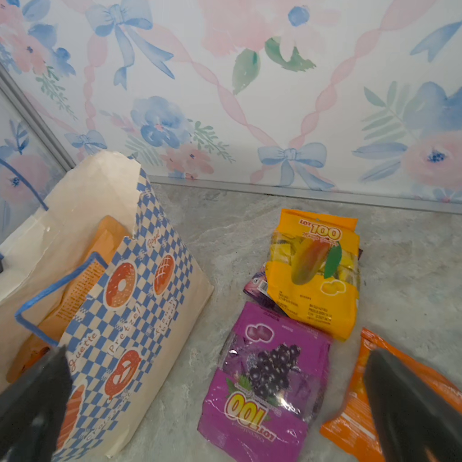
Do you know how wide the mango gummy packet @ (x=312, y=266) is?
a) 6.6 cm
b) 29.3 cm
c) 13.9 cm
c) 13.9 cm
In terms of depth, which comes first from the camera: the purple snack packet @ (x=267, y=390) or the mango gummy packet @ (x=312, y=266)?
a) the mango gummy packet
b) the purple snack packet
b) the purple snack packet
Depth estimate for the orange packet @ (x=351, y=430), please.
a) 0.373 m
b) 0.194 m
a) 0.373 m
